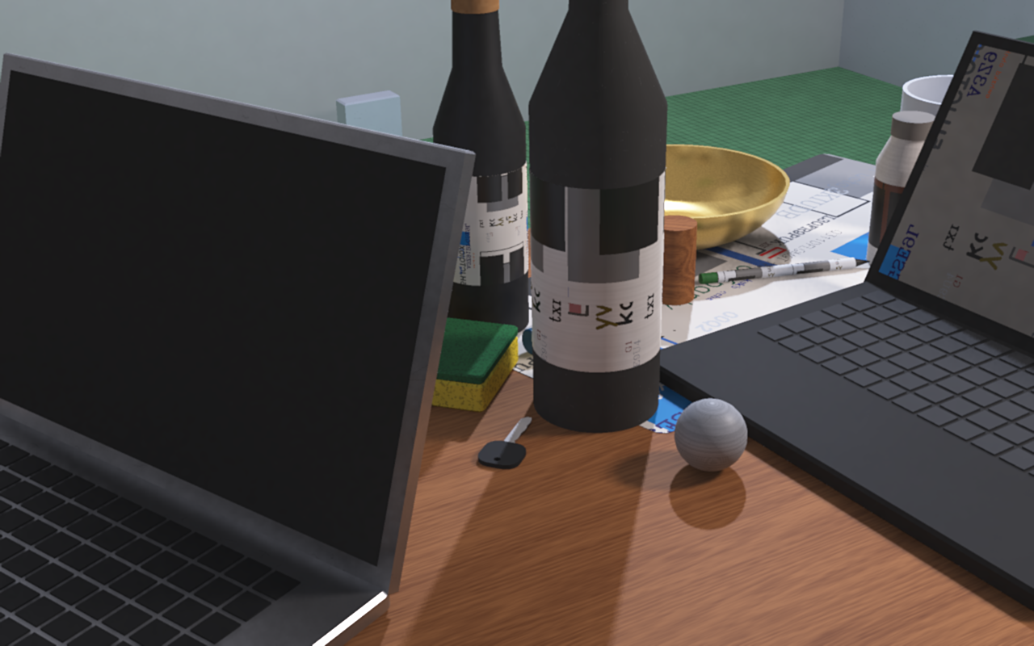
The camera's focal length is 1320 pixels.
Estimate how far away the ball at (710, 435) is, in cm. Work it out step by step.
True span: about 3.9 cm
Endpoints: (710, 399), (710, 471)
Span in the image = 471 - 399 = 72 px
Depth = focal length * true span / span in the image = 1320 * 3.9 / 72 = 71.5 cm
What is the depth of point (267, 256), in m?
0.653
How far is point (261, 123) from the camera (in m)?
0.654
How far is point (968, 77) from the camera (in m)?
0.893
